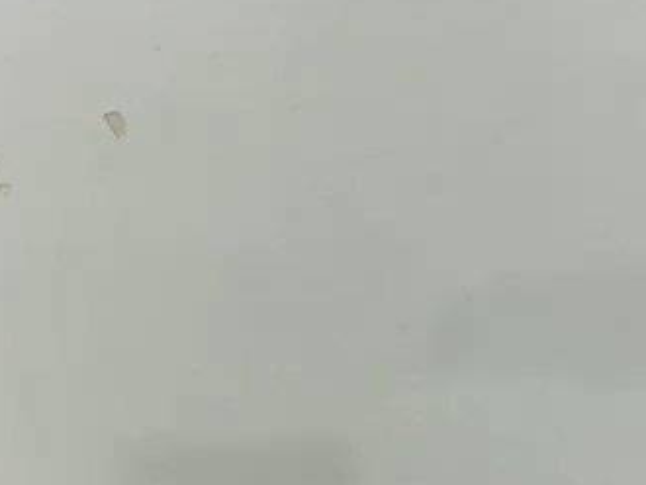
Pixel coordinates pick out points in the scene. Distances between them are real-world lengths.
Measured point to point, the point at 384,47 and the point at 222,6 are 7.1 cm apart.
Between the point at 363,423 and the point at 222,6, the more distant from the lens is the point at 222,6.
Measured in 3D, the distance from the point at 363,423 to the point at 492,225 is 8.6 cm.
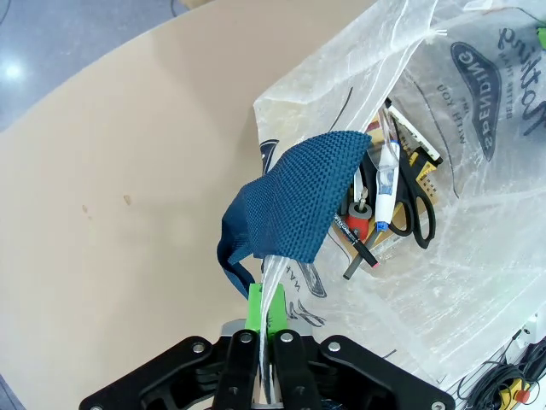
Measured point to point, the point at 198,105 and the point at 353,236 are 23.4 cm apart.
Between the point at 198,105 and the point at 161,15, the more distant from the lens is the point at 161,15.
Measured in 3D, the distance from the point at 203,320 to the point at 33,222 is 25.8 cm.
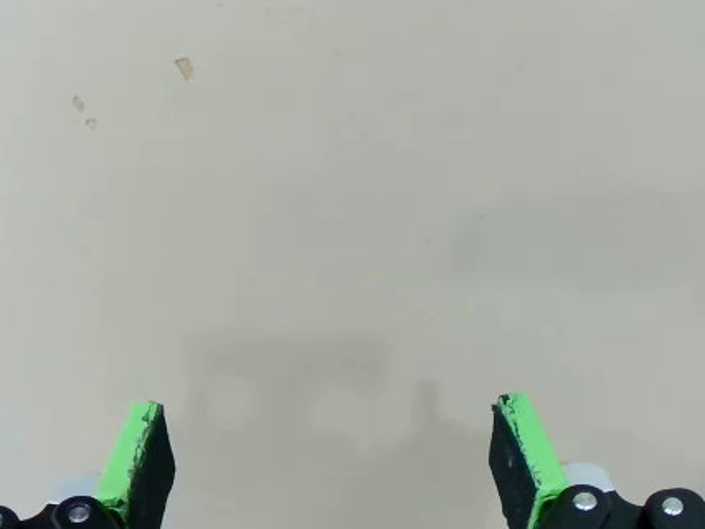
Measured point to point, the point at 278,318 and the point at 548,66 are 16.5 cm apart.
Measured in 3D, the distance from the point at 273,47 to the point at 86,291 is 14.5 cm.
